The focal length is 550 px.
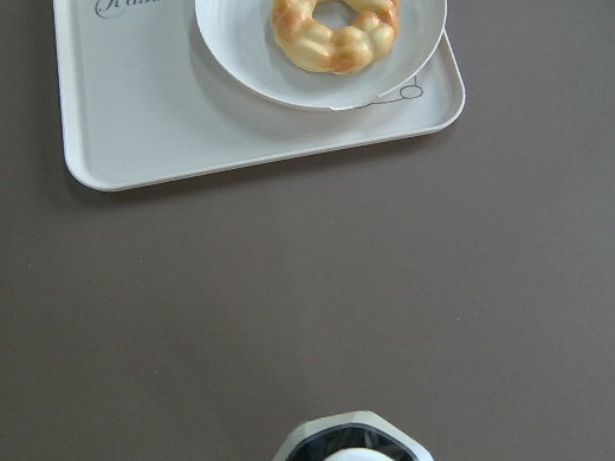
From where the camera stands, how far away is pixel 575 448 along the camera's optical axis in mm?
363

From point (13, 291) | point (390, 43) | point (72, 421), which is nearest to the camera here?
point (72, 421)

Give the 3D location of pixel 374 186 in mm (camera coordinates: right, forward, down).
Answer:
(51, 414, -34)

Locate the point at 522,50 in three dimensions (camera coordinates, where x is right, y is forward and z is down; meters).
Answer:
(0.179, 0.450, -0.150)

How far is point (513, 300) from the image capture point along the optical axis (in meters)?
0.390

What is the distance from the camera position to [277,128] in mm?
424

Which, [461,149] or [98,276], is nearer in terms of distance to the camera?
[98,276]

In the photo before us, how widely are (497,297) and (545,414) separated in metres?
0.083

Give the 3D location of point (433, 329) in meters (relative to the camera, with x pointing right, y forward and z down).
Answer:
(0.088, 0.384, 0.069)

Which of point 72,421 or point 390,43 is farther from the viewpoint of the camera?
point 390,43

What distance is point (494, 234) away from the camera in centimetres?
40.4

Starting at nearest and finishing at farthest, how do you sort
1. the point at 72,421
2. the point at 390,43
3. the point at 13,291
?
1. the point at 72,421
2. the point at 13,291
3. the point at 390,43

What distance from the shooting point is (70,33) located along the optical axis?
44.5cm

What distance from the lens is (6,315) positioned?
1.257 ft

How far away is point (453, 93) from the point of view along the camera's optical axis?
0.432 metres

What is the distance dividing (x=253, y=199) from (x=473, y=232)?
0.165 meters

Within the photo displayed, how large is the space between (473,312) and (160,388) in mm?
221

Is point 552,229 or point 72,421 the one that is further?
point 552,229

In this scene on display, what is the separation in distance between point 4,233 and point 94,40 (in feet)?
0.554

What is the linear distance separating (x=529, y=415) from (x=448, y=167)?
0.604 ft

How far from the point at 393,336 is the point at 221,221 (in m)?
0.148

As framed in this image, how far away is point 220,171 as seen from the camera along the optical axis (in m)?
0.416

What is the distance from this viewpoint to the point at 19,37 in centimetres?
44.7
